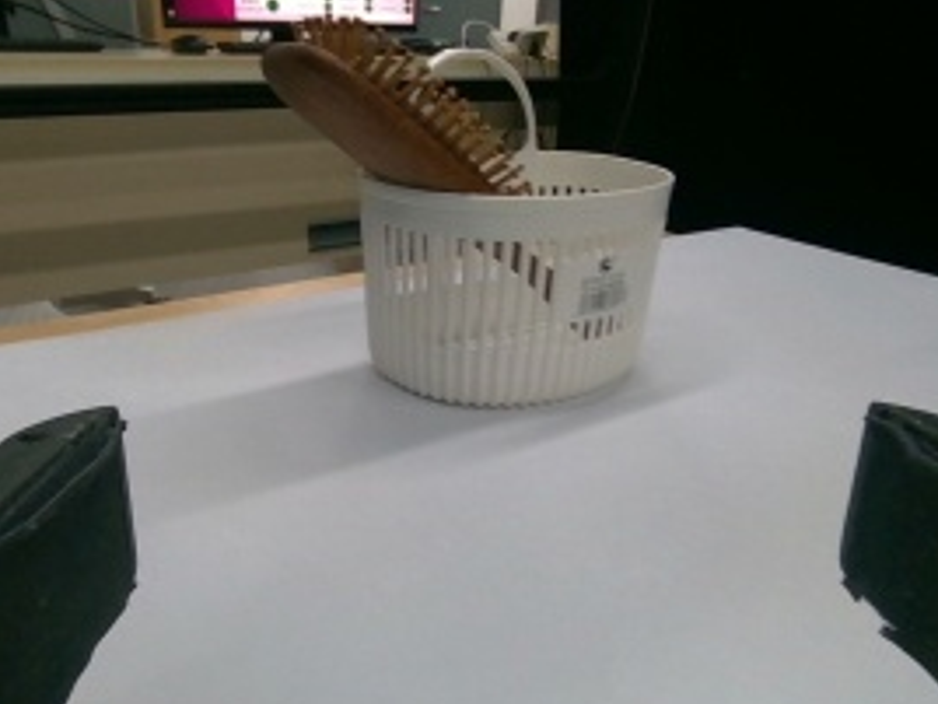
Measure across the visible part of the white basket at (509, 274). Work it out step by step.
Actual span ≈ 14.1 cm
Edge pixels: (360, 206), (652, 263)
Span in pixels = √((652 - 360)² + (263 - 206)²) = 298 px
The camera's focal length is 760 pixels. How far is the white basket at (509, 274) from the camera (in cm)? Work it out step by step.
Depth = focal length × actual span / span in pixels = 760 × 14.1 / 298 = 36.0 cm
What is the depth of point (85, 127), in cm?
132.9
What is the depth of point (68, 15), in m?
1.792
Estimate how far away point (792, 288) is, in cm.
55.0
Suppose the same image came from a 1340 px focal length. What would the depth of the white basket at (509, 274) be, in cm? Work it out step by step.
Depth = focal length × actual span / span in pixels = 1340 × 14.1 / 298 = 63.4 cm
